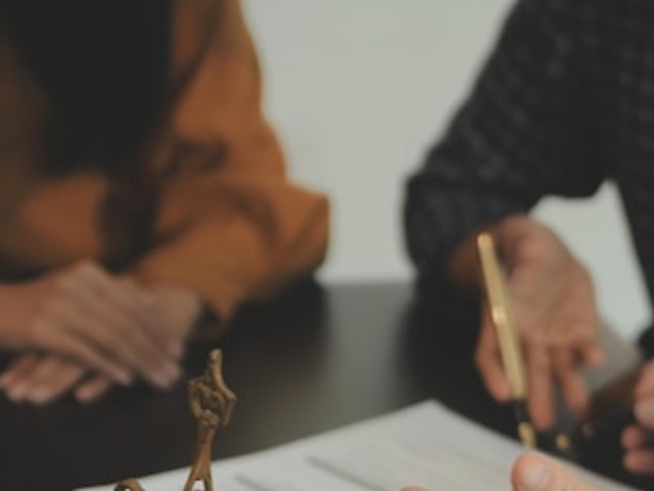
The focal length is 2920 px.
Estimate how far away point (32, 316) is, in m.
1.714
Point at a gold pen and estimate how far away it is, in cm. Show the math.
Position in the image: (506, 335)
Opposite edges: (483, 230), (529, 446)
Span in pixels = sqrt((529 - 483)**2 + (446 - 230)**2) = 221 px
Real span ~ 12.8 cm
Distance = focal length * real span / span in pixels = 2920 * 12.8 / 221 = 169.1 cm
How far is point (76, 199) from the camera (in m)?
1.888
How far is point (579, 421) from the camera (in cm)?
169.1
